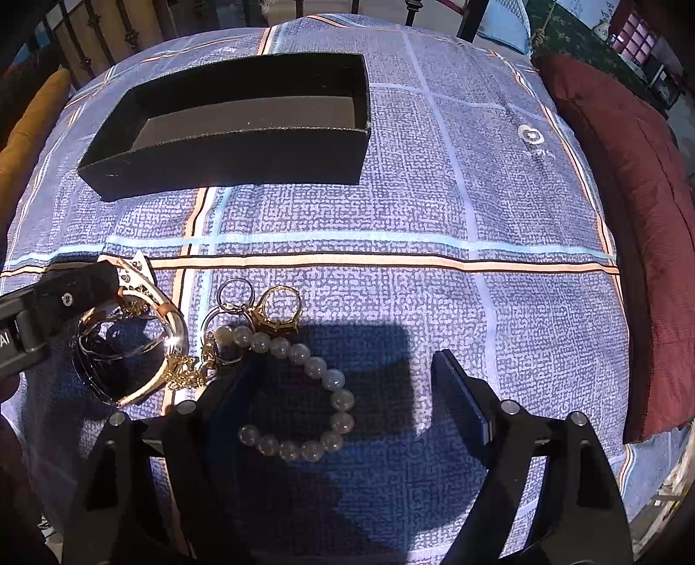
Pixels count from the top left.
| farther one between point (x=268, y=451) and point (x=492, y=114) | point (x=492, y=114) |
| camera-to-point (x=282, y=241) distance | 0.135 meters |
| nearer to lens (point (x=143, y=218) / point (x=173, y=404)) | point (x=173, y=404) |
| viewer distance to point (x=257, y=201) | 0.142 meters |
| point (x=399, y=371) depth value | 0.114 meters |
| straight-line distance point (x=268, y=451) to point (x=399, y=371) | 0.069 meters |
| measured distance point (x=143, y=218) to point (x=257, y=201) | 0.080 meters |
